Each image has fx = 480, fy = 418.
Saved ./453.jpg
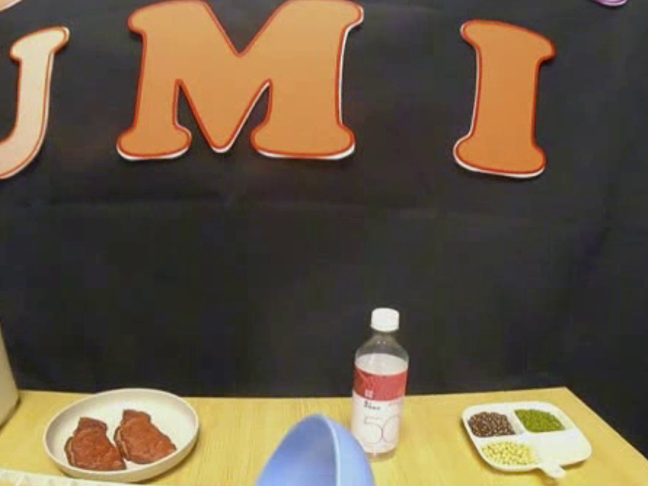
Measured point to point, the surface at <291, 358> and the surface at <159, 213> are 32 cm apart.
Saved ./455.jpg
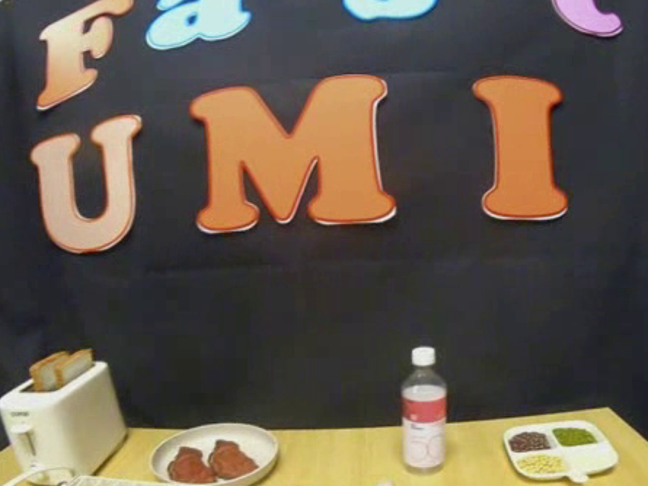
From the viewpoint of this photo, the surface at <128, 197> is 85 cm away.
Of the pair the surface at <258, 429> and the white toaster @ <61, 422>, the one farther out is the surface at <258, 429>.
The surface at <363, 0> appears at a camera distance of 80 cm.
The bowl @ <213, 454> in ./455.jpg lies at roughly 60 cm from the camera.
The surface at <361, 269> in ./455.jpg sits 79 cm from the camera.
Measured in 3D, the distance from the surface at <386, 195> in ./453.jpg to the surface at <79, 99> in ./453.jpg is 50 cm.
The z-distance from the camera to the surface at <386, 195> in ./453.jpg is 68 cm.
